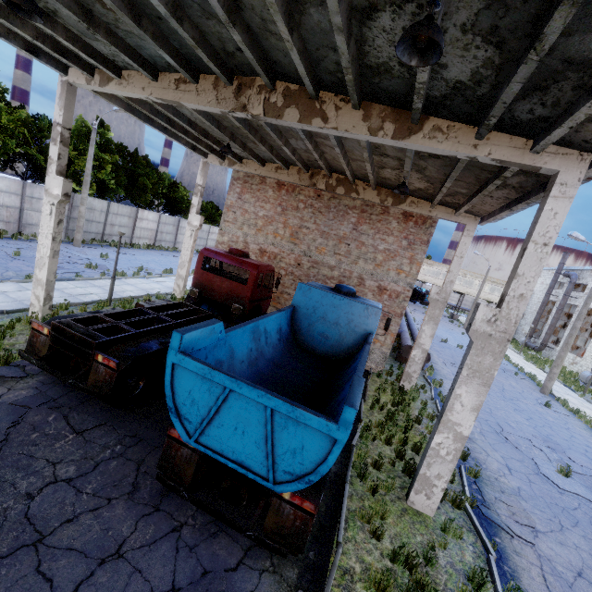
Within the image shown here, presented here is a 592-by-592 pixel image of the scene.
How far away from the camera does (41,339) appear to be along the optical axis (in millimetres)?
7148

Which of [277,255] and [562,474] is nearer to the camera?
[562,474]

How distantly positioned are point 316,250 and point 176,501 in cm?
1168

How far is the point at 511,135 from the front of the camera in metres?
5.61

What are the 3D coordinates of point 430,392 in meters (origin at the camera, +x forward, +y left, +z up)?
(14.01, -6.37, -4.57)

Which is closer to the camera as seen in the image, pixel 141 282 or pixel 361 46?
pixel 361 46

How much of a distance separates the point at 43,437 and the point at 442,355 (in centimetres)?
2258

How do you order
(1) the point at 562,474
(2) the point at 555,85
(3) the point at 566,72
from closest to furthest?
(3) the point at 566,72 → (2) the point at 555,85 → (1) the point at 562,474

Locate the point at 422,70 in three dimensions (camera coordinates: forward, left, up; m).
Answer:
(4.45, -1.90, 3.38)

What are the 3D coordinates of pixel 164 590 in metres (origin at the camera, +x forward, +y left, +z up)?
(4.07, 1.81, -4.05)

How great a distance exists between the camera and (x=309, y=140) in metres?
9.80

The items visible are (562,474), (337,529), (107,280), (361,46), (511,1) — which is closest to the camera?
(511,1)

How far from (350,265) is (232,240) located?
6.54m

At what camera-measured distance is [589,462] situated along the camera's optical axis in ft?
38.3

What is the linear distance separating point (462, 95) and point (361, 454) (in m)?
8.17

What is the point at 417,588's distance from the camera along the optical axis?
4.77 metres

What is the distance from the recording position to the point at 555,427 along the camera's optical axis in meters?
14.2

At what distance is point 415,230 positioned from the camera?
43.9 ft

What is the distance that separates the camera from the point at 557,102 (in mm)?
4473

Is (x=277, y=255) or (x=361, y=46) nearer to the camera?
(x=361, y=46)

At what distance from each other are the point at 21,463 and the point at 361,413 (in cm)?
857

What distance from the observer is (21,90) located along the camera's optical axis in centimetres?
7744

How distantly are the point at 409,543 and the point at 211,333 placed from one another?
18.7ft
